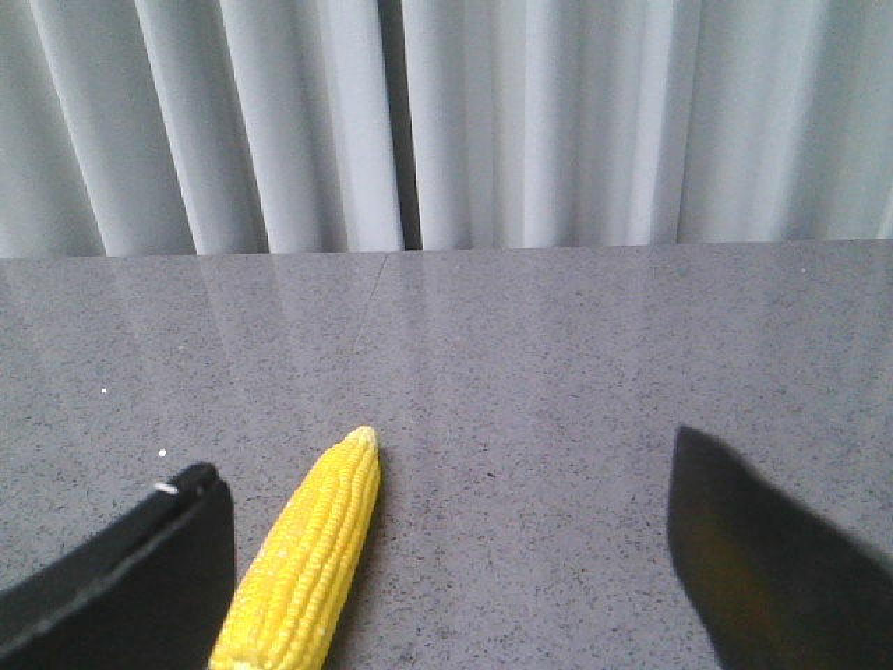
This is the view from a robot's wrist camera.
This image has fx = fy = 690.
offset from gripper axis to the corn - 74 millimetres left, 162 millimetres down
